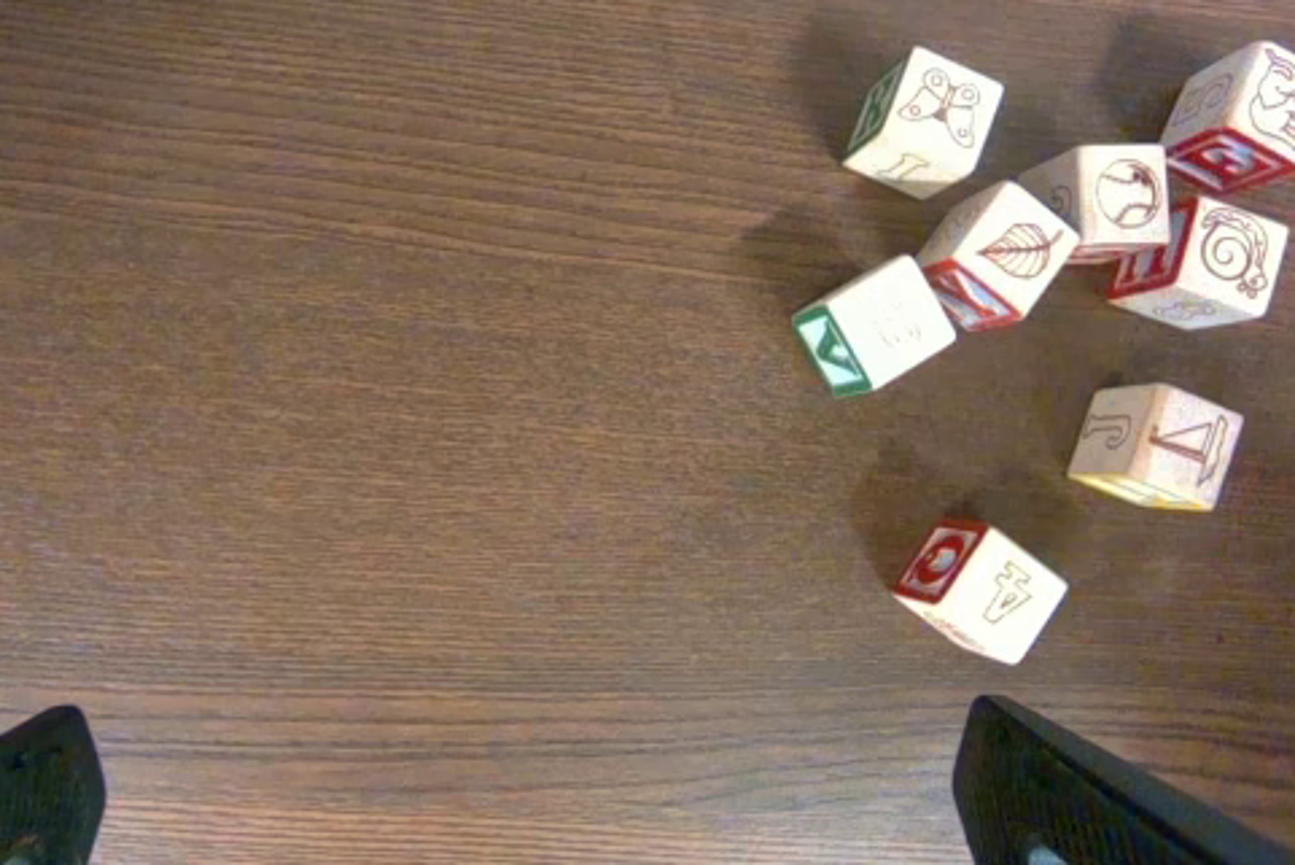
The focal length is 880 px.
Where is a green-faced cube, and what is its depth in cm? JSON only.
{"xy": [876, 330], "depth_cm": 25.5}
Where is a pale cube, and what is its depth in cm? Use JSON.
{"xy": [978, 588], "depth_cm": 25.6}
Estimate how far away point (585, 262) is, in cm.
28.0
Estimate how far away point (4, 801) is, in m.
0.078
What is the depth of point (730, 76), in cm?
28.6
